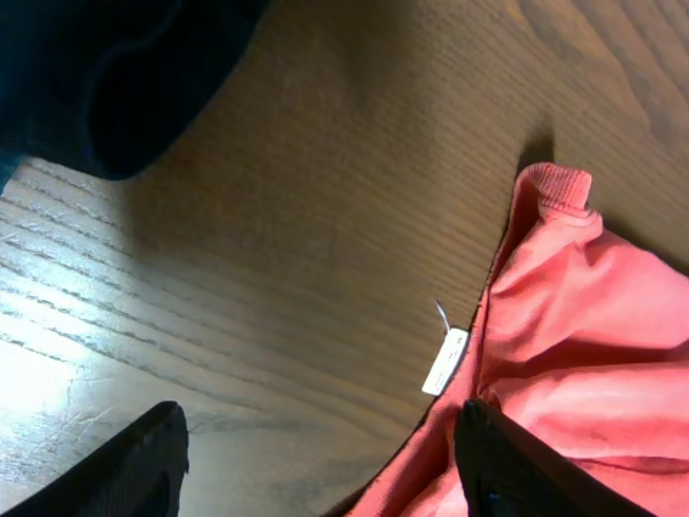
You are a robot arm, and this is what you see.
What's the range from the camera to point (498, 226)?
21 centimeters

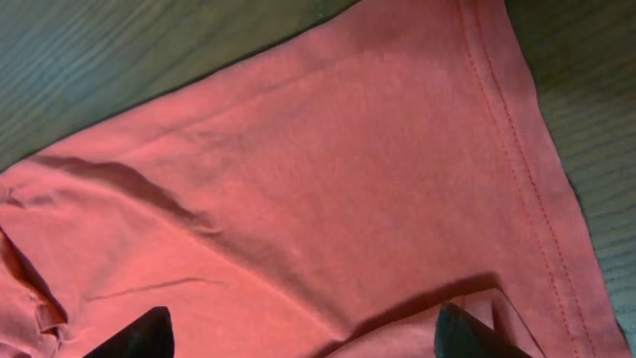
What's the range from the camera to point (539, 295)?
17 centimeters

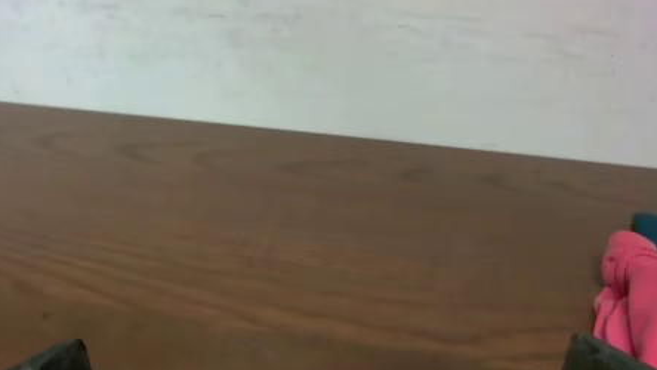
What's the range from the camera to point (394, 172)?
54 centimeters

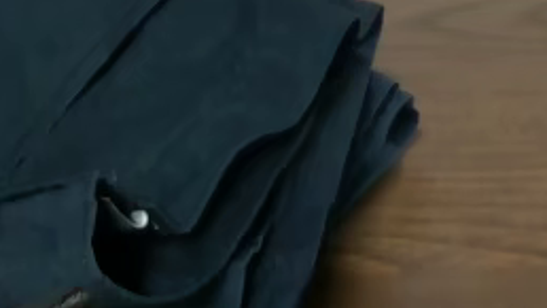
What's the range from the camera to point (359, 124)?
32 centimeters

